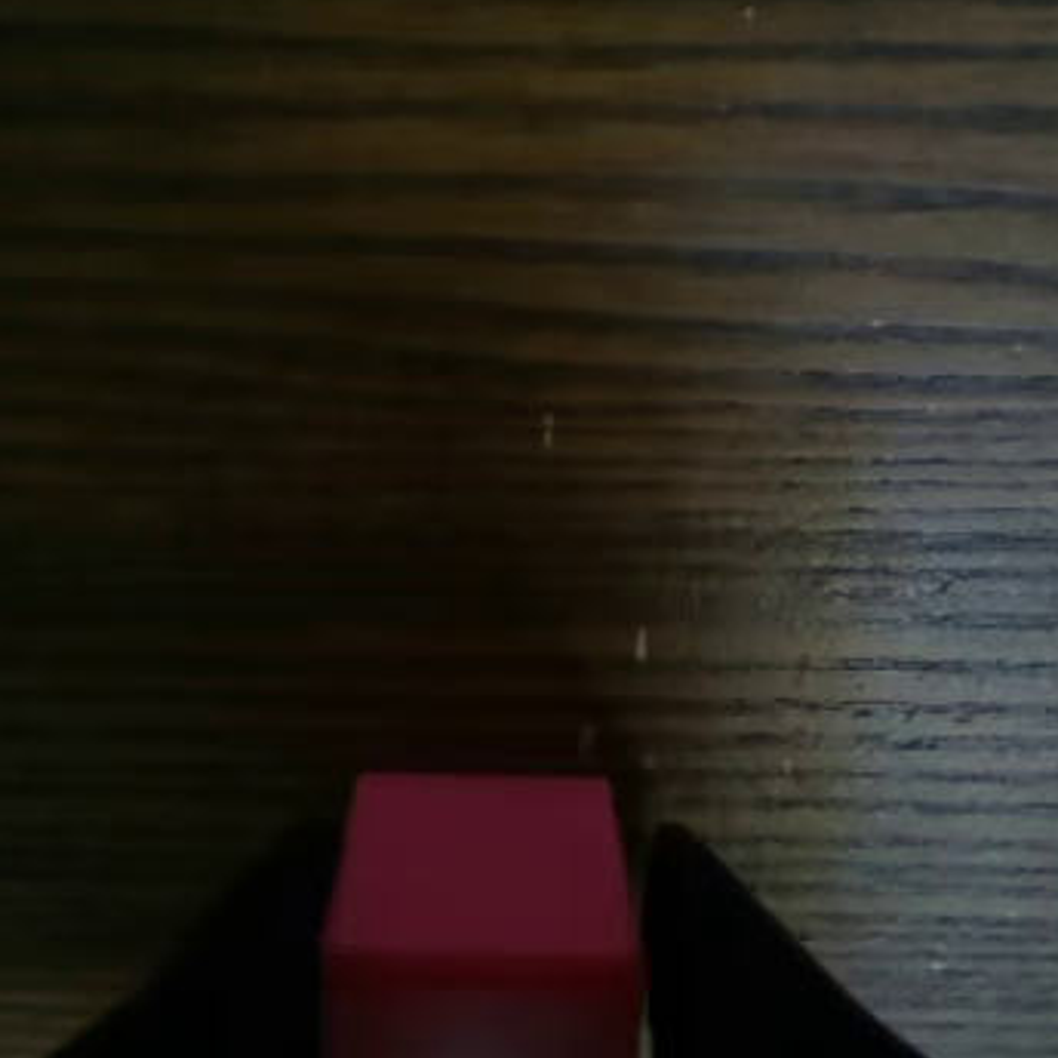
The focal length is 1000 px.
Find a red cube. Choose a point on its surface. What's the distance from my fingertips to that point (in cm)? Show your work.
Where the fingertips would meet: at (485, 882), depth: about 9.6 cm
Red cube: at (481, 954), depth: about 7.7 cm
Ahead = object depth - fingertip depth = 7.7 - 9.6 = -1.9 cm
Right of the fingertips: about 0.0 cm
Down from the fingertips: about -0.2 cm
Total distance = sqrt(ahead^2 + right^2 + down^2) = sqrt((-1.9)^2 + 0.0^2 + (-0.2)^2) = 1.9 cm
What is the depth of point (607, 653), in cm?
9.9
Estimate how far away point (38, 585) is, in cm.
9.9
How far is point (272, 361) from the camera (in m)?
0.093
